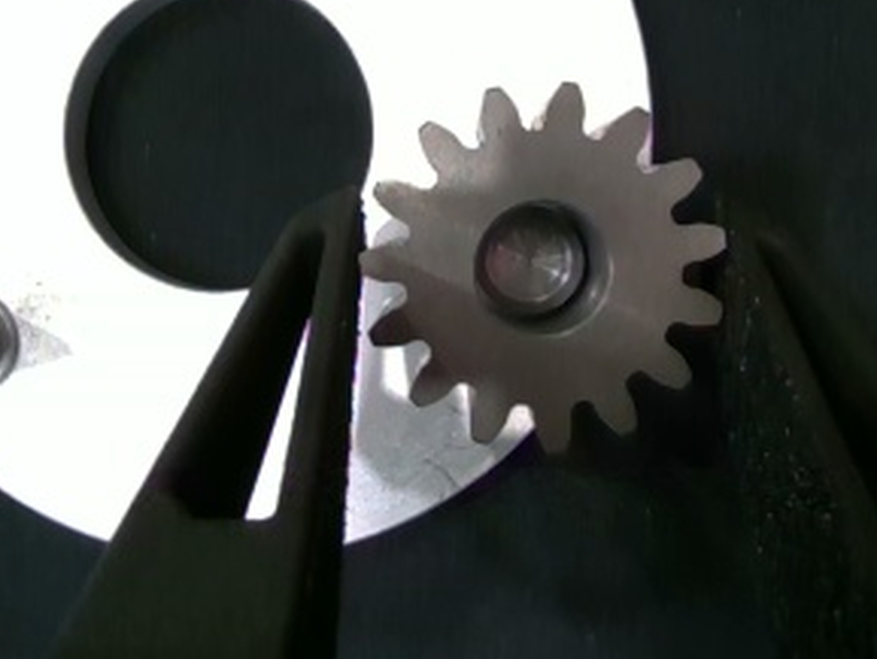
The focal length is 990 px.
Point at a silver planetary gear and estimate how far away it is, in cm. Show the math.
Location: (547, 253)
Endpoints: (535, 420), (550, 101)
Size in pixels = sqrt((550 - 535)**2 + (420 - 101)**2) = 319 px
Real size ~ 3.8 cm
Distance = focal length * real size / size in pixels = 990 * 3.8 / 319 = 11.8 cm
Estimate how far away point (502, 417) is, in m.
0.117
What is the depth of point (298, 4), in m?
0.160
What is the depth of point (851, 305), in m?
0.158
